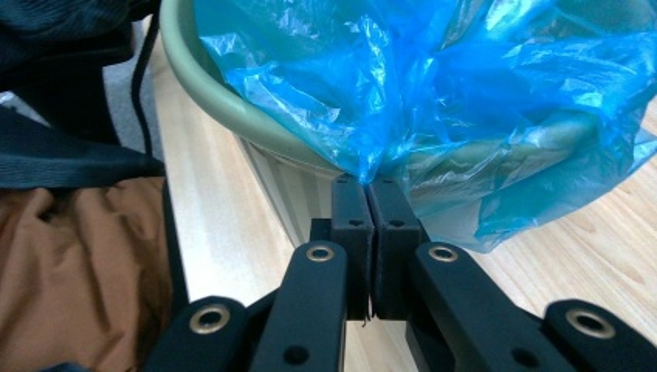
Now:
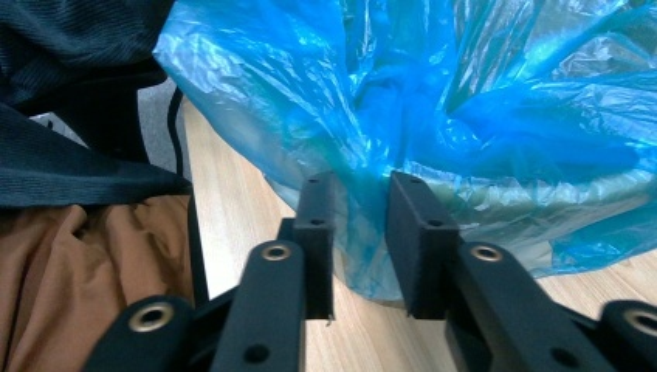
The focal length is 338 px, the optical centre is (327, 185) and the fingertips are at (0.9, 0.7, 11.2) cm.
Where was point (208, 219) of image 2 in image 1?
[182, 199]
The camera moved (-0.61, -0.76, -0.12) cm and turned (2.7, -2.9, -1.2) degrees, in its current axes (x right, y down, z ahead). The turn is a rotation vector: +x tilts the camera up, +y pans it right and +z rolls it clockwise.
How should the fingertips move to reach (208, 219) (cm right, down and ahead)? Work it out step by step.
In image 1: (182, 199)
Lens distortion: small
With the camera's turn undone = (182, 199) rotated by (-2.7, 2.9, 1.2) degrees = (201, 212)
Disparity in x = 201 − 208 = -7 px, too small to triangulate
Depth by eye ≈ 33.2 cm
Right of the camera = (x − centre x) × depth / focal length = (208 − 327) × 33.2 / 338 = -11.7 cm
Down from the camera = (y − centre y) × depth / focal length = (219 − 185) × 33.2 / 338 = 3.3 cm
From the fingertips = (right, down, depth) − fingertips = (-11.7, 3.3, 33.2) − (0.9, 0.7, 11.2) = (-12.6, 2.6, 22.0) cm
Is that point where the fingertips would close? no
